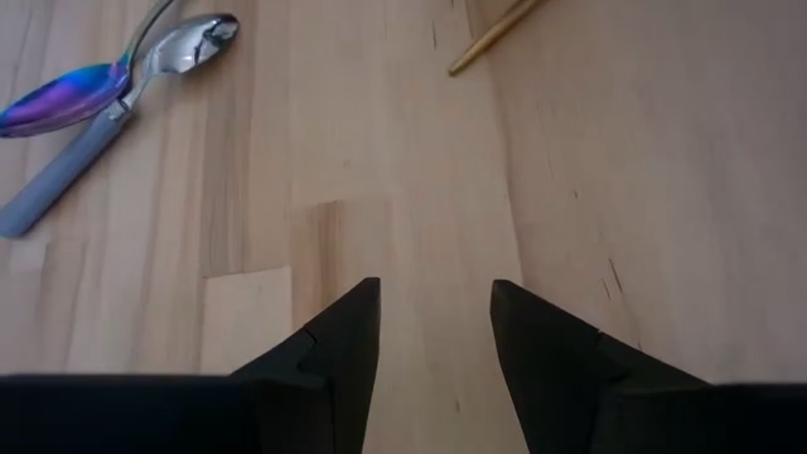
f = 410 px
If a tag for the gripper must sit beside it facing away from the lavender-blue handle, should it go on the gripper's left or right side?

right

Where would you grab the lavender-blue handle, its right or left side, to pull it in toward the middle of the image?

right

